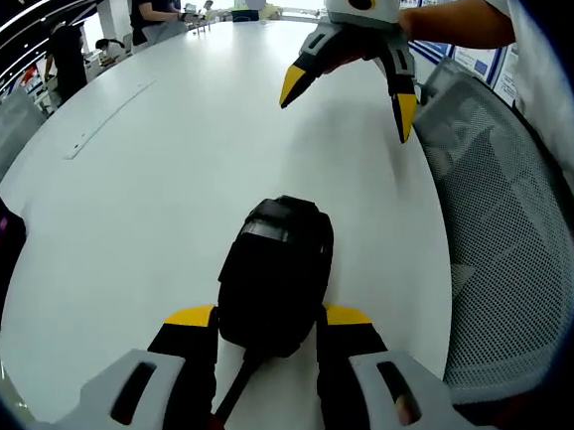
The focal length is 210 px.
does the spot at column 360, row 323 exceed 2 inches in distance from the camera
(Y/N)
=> Y
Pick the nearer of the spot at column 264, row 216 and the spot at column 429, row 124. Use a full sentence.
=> Of the spot at column 264, row 216 and the spot at column 429, row 124, nearest the camera position is the spot at column 264, row 216.
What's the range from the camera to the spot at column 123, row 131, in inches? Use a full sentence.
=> The camera is separated from the spot at column 123, row 131 by 9.9 inches.
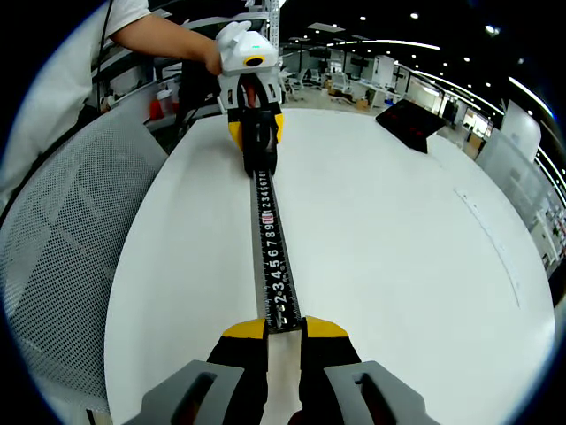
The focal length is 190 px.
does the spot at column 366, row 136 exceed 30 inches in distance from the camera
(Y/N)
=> N
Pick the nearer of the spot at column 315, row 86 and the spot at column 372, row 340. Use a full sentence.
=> Of the spot at column 315, row 86 and the spot at column 372, row 340, nearest the camera position is the spot at column 372, row 340.
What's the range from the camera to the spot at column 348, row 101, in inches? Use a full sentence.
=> The camera is separated from the spot at column 348, row 101 by 141.0 inches.
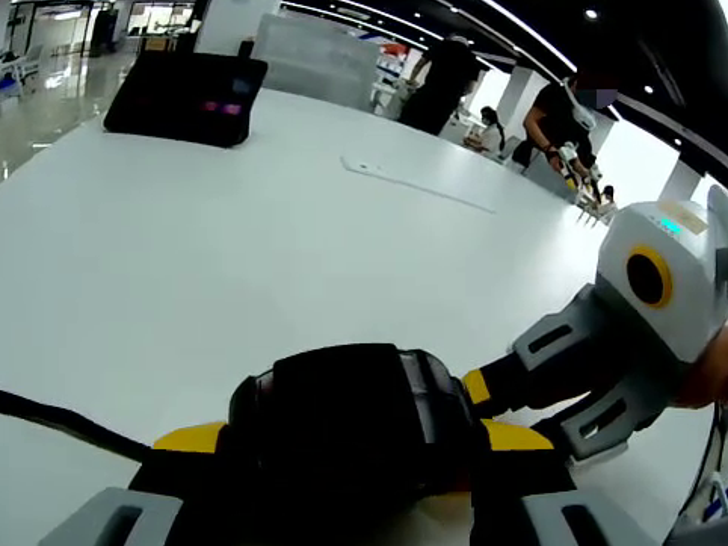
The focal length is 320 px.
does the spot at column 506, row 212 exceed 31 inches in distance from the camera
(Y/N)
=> N
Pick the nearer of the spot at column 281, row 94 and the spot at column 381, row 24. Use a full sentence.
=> Of the spot at column 281, row 94 and the spot at column 381, row 24, nearest the camera position is the spot at column 281, row 94.
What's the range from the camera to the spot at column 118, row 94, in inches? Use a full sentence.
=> The camera is separated from the spot at column 118, row 94 by 12.6 inches.
